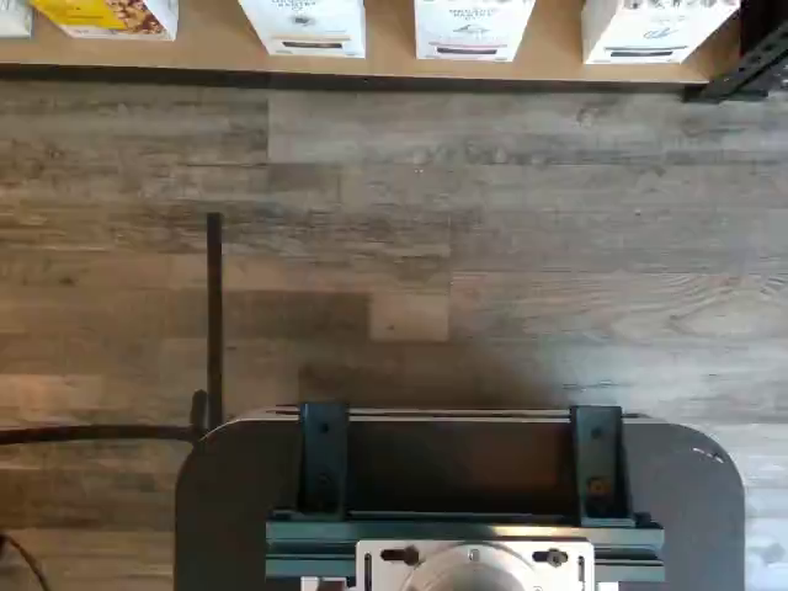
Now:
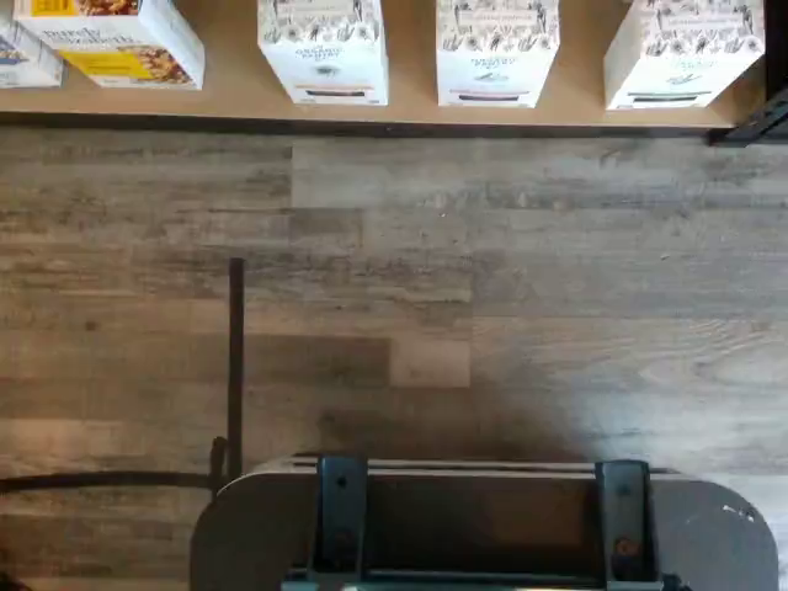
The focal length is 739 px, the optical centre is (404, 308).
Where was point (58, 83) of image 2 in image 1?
[28, 33]
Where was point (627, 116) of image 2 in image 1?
[604, 71]
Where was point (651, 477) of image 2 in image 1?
[624, 421]
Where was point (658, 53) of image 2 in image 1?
[635, 6]
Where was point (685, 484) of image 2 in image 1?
[655, 427]
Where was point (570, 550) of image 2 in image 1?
[545, 492]
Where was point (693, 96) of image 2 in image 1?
[669, 51]
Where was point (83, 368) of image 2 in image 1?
[60, 324]
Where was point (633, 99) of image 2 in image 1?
[610, 53]
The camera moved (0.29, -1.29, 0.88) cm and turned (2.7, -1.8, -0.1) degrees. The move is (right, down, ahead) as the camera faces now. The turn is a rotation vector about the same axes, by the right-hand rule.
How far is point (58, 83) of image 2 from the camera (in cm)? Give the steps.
Match in image 1: (28, 33)
Lens distortion: small
Corrected for the turn = (28, 33) rotated by (-2.7, 1.8, 0.1) degrees = (63, 75)
Shift in y = 75 − 83 = -8 px, too small to triangulate
Depth ≈ 94.9 cm
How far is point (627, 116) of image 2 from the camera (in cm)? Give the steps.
Match in image 1: (604, 71)
Lens distortion: small
Corrected for the turn = (604, 71) rotated by (-2.7, 1.8, 0.1) degrees = (627, 107)
Shift in y = 107 − 116 = -9 px, too small to triangulate
Depth ≈ 91.5 cm
